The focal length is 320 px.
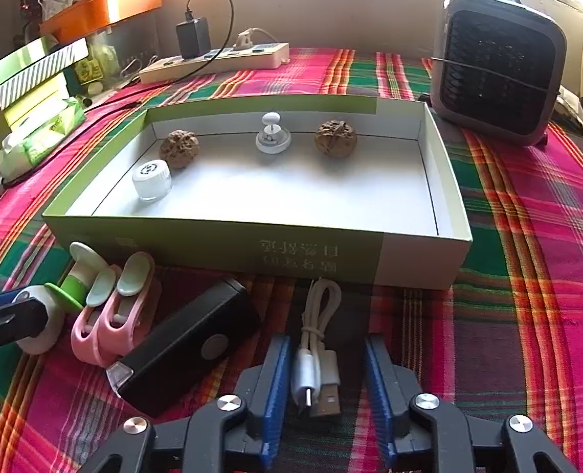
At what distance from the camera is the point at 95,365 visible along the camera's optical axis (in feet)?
0.411

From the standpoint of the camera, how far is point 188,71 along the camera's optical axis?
0.435 meters

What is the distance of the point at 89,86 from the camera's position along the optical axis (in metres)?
0.506

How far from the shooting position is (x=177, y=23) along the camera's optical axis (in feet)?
1.799

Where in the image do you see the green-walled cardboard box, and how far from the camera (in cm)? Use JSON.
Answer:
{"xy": [223, 239], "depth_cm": 13.6}

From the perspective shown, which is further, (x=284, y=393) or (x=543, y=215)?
(x=543, y=215)

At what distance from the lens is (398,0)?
428 millimetres

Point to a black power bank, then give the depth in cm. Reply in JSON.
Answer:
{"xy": [187, 345], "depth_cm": 10.6}

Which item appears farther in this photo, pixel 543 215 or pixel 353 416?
pixel 543 215

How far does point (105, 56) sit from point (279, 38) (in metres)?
0.354

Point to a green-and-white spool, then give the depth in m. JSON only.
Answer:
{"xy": [80, 278], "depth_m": 0.136}

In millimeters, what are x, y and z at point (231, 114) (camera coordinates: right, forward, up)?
(-51, 245, 102)

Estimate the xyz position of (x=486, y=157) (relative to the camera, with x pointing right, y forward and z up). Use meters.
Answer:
(0.155, 0.214, 0.068)

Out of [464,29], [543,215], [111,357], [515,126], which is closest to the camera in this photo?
[111,357]

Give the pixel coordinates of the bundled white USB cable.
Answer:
(316, 355)

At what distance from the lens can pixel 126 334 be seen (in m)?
0.116

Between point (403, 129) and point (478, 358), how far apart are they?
17.8cm

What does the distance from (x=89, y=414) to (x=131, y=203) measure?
5.75 inches

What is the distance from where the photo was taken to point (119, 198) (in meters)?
0.212

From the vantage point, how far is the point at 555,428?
3.10 inches

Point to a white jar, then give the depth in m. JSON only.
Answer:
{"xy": [151, 180], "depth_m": 0.194}

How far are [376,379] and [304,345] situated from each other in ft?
0.122
